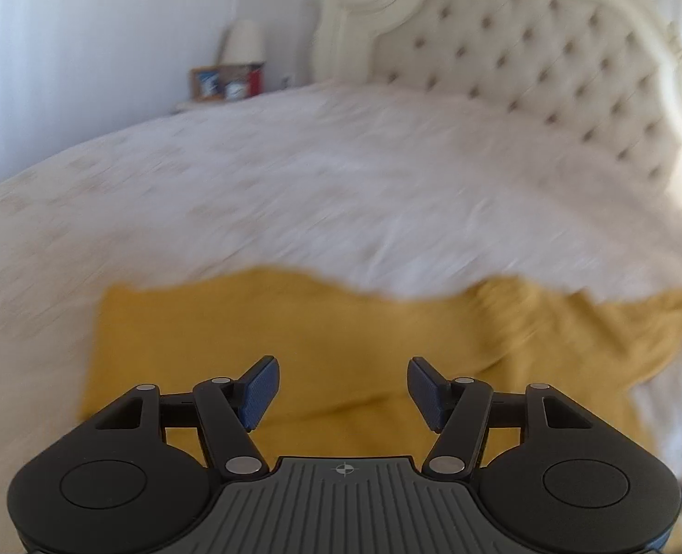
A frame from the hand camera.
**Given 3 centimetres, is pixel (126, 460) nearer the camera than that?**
No.

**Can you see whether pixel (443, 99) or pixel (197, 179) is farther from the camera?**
Pixel (443, 99).

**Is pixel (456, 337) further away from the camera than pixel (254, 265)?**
No.

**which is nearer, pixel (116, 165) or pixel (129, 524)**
Pixel (129, 524).

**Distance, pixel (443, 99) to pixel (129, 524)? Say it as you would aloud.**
One hundred fifteen centimetres.

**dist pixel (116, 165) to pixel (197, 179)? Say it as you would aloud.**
Seventeen centimetres.

